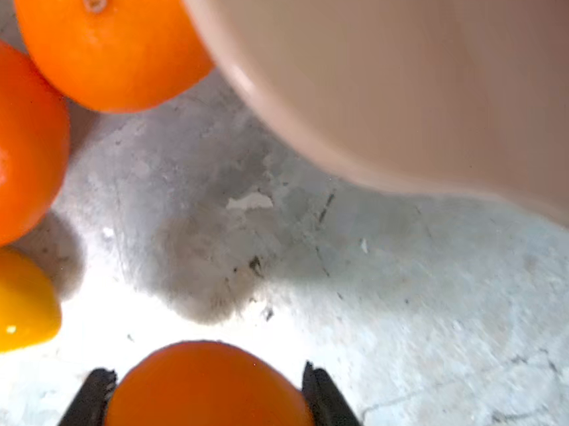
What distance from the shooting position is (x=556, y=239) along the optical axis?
13.2 centimetres

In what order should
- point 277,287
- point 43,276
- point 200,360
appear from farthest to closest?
point 277,287 > point 43,276 > point 200,360

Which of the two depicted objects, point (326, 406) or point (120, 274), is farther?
point (120, 274)

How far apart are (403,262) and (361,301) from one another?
0.015 m

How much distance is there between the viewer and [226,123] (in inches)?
4.24

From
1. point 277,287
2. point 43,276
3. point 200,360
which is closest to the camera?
point 200,360

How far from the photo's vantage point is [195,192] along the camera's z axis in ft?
0.369

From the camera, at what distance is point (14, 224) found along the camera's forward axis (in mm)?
83

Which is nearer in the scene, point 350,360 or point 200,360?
point 200,360

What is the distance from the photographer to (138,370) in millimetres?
83

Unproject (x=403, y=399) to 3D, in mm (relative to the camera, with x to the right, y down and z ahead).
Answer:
(31, 47, 143)

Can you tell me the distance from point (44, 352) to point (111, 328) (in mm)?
21

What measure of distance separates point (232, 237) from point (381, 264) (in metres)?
0.039

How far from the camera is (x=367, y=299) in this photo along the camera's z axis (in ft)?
0.427

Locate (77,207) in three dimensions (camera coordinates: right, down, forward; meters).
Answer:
(-0.053, -0.001, 0.109)

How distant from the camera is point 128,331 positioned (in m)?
0.123

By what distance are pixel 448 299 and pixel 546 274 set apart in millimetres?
26

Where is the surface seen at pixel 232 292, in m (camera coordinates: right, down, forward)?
(-0.015, 0.019, 0.124)

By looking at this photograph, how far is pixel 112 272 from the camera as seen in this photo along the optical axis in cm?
11.6

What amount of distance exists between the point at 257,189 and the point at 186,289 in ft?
0.105

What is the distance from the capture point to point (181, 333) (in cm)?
12.6
